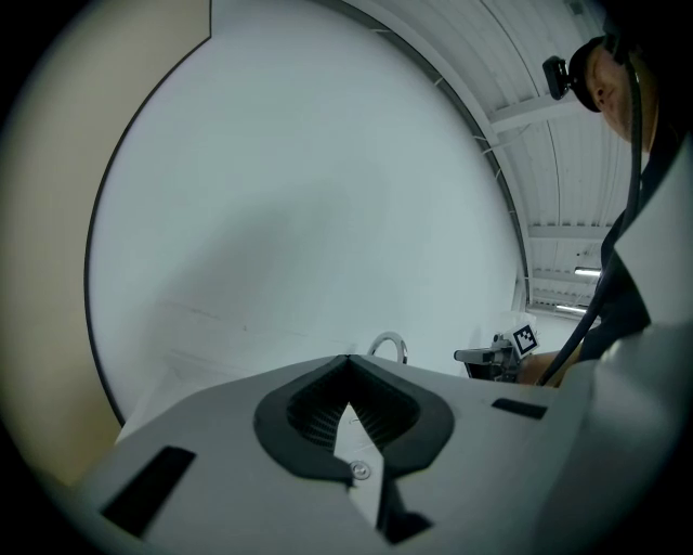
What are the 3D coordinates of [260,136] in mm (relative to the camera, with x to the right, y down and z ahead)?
(-229, -373, 326)

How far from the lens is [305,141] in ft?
1.27

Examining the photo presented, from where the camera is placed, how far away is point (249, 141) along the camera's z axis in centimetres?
31.6

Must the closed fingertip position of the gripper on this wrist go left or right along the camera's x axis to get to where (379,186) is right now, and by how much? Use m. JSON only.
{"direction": "right", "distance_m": 0.104}

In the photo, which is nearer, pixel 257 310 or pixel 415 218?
pixel 257 310

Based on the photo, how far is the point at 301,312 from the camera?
428mm

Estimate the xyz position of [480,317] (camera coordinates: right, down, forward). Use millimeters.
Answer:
(1081, 328, 1102)

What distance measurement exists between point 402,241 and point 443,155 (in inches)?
26.05

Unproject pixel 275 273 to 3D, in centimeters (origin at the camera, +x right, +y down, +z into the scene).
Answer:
(-17.7, -0.8, 38.8)

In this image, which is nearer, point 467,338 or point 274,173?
point 274,173

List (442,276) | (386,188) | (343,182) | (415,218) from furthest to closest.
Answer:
1. (442,276)
2. (415,218)
3. (386,188)
4. (343,182)

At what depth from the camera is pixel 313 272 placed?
1.430 ft

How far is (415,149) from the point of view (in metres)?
0.61

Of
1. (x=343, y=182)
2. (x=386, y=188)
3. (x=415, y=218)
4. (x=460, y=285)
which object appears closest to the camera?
(x=343, y=182)

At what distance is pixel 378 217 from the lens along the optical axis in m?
0.53

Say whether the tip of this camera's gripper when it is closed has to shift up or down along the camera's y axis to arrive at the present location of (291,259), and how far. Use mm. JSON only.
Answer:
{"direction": "up", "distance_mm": 97}

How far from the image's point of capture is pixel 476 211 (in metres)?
0.95

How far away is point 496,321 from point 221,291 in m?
2.30

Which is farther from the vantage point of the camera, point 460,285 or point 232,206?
point 460,285

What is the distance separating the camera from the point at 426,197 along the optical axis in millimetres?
649

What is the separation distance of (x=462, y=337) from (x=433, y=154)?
3.734 ft

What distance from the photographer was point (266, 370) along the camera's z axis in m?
0.39

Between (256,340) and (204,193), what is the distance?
38.0 cm

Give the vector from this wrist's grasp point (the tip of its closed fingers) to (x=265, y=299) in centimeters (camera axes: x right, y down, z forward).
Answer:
(-20.8, 0.4, 27.1)

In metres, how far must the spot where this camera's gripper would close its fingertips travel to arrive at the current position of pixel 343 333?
0.41

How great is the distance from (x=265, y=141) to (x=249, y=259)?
318 mm

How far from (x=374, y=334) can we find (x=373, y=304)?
0.11 meters
